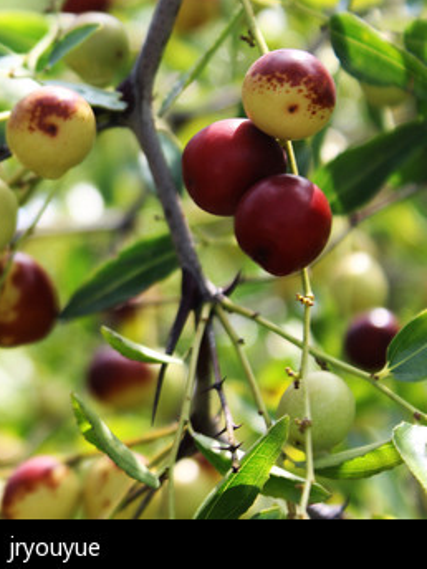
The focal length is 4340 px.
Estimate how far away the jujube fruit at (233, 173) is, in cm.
85.3
